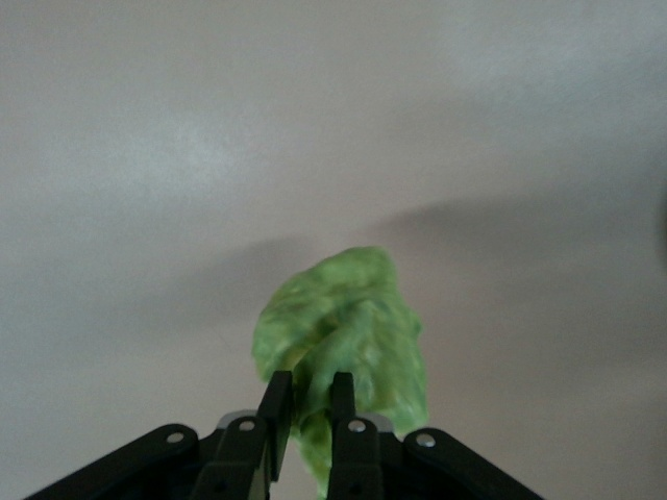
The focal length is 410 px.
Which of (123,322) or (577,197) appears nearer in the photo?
(577,197)

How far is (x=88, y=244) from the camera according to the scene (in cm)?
36.3

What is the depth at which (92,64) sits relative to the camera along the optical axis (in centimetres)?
32.1

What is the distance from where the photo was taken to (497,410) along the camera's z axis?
38.9 centimetres

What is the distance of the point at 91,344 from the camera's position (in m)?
0.390

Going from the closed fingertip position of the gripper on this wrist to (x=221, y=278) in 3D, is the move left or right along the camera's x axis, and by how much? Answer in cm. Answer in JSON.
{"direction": "left", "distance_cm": 9.4}

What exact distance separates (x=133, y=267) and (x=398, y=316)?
28.3cm

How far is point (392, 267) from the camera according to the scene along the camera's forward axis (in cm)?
21.1

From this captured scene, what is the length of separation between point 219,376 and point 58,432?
19.2 centimetres

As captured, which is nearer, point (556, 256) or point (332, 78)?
point (332, 78)

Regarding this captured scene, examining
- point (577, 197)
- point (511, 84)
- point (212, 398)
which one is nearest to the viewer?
point (511, 84)

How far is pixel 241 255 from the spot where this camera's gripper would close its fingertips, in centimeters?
21.7

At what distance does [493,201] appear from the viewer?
0.336 metres

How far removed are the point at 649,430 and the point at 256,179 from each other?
1.439 ft

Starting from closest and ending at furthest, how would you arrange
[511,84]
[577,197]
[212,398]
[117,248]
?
1. [511,84]
2. [577,197]
3. [117,248]
4. [212,398]

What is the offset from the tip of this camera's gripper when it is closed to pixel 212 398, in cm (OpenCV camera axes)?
(-11.4, 8.1, 23.6)

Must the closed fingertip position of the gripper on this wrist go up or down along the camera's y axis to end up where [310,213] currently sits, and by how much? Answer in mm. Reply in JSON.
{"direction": "up", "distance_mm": 98}

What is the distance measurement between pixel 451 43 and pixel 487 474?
303 millimetres

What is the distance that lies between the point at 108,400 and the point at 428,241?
1.163 ft

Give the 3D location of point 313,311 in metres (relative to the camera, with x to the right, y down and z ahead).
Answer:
(-0.010, 0.025, 0.178)

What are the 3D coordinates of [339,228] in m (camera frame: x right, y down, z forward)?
(0.002, -0.022, 0.348)

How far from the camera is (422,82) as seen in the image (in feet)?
1.030

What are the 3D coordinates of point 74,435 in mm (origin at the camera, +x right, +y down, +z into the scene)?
(-276, 191, 421)

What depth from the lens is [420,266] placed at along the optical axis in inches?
13.92

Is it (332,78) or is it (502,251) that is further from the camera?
(502,251)

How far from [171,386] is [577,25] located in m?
0.469

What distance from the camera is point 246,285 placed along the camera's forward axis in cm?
36.6
